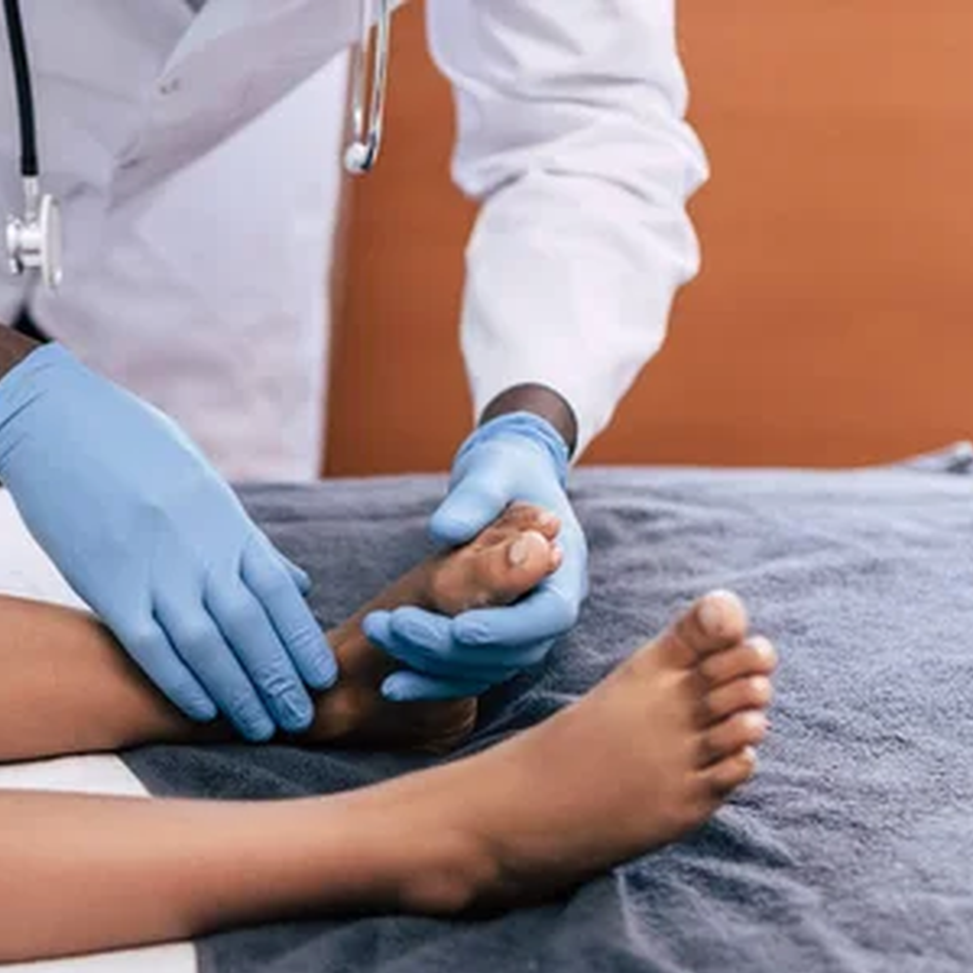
At what distance from the camera does the blue latex glove at (154,543) appear?
Answer: The blue latex glove at (154,543) has a depth from the camera of 118.6 cm.
